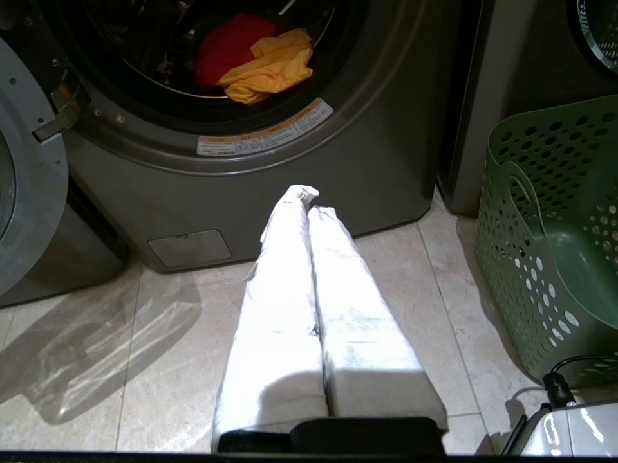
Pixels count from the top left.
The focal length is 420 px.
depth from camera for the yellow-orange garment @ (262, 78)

around 71.4 centimetres

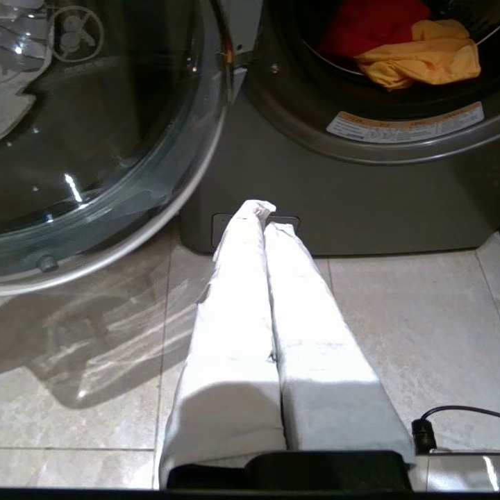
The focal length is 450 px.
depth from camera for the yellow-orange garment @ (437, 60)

around 69.1 centimetres

